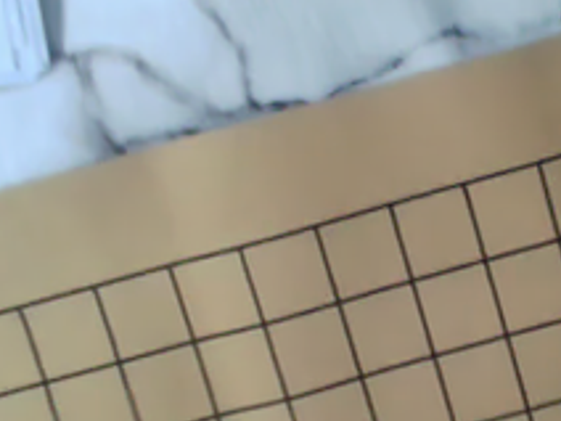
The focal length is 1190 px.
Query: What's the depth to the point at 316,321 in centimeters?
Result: 35.5 cm
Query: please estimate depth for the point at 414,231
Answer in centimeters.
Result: 34.9 cm
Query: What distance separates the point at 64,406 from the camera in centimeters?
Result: 37.0 cm
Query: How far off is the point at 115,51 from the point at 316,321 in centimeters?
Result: 9.6 cm
